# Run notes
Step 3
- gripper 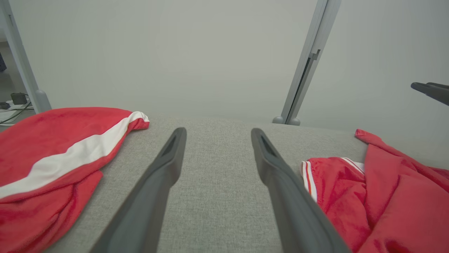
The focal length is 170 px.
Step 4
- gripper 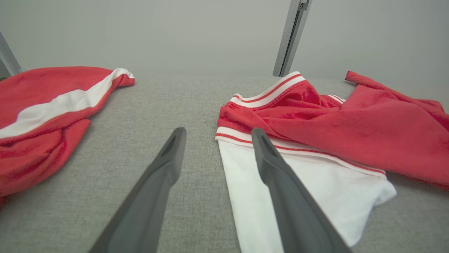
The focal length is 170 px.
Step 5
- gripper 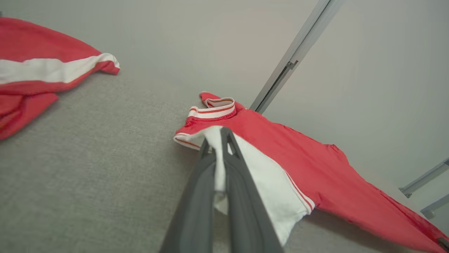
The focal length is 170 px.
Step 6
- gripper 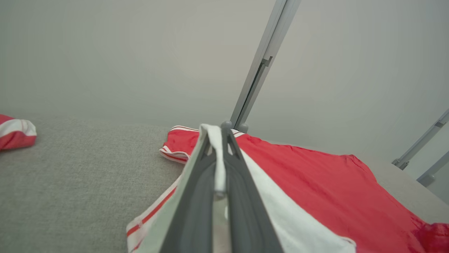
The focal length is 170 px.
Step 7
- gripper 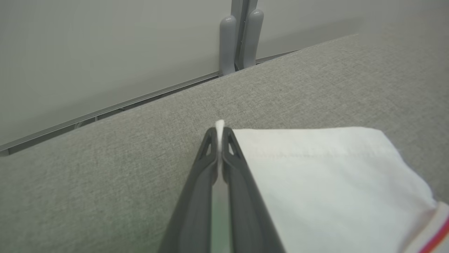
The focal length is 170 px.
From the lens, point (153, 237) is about 0.087 meters away.
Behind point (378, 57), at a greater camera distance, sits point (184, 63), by 0.266 meters.
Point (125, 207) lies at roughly 0.095 meters from the camera.
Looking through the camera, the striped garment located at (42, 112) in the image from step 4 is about 0.169 meters away.
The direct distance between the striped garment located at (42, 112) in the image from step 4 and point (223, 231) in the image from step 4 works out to 0.213 meters.
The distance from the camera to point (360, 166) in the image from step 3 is 0.259 meters.
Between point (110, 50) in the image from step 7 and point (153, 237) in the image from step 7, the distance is 0.367 meters.
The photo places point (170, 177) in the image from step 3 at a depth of 0.079 meters.
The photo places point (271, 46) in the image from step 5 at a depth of 0.596 meters.
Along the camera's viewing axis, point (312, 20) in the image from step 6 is 0.510 meters out.
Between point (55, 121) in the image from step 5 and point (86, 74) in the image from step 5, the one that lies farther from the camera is point (86, 74) in the image from step 5.
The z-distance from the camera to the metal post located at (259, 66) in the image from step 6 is 0.569 meters.
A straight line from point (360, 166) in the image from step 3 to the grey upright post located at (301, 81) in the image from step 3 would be 0.443 meters long.
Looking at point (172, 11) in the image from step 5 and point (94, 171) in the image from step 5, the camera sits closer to point (94, 171) in the image from step 5.
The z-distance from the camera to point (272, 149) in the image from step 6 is 0.336 meters.
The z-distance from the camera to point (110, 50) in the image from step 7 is 0.330 meters.
